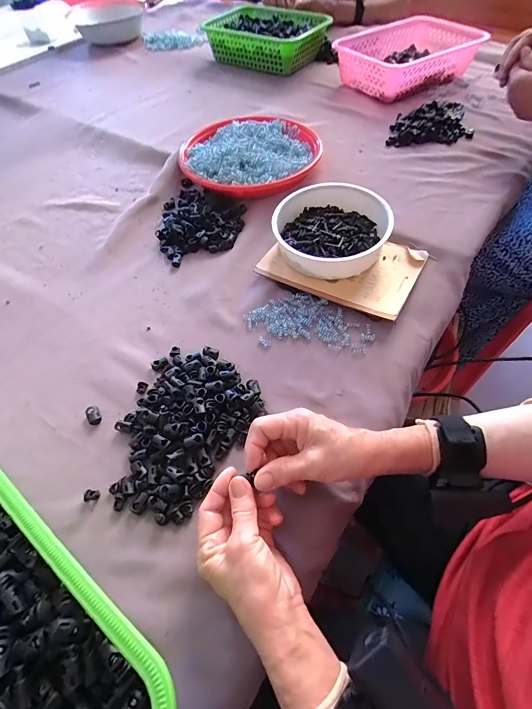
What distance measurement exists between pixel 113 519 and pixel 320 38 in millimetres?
1085

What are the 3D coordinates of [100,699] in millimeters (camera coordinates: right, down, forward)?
(-109, 228, 234)

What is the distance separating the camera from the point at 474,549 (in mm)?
343

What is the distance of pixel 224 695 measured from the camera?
27.1cm

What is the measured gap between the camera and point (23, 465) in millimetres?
378

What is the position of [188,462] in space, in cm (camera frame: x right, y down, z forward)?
(-7.9, 11.1, 36.3)

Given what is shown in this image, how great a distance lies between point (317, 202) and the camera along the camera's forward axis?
55.2cm

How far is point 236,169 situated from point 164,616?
0.616m

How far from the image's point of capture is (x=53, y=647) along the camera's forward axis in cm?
23.6

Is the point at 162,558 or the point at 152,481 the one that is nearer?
the point at 162,558

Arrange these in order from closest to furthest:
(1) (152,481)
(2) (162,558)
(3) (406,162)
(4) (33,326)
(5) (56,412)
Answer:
(2) (162,558) < (1) (152,481) < (5) (56,412) < (4) (33,326) < (3) (406,162)

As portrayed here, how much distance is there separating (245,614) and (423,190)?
0.646 meters

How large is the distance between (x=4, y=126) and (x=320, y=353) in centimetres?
94.7

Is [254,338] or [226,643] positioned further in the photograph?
[254,338]

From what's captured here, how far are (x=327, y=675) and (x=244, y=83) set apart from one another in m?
1.095

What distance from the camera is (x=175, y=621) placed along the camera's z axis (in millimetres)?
293

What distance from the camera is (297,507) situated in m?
0.329

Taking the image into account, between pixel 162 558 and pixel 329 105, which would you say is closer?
pixel 162 558

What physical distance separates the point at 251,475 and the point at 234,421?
0.267 feet

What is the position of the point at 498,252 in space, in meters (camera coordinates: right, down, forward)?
(0.452, -0.199, 0.691)

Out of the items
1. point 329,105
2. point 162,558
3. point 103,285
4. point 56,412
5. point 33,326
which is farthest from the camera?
point 329,105

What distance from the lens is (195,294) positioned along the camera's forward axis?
50.5cm

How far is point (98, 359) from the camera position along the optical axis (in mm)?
448
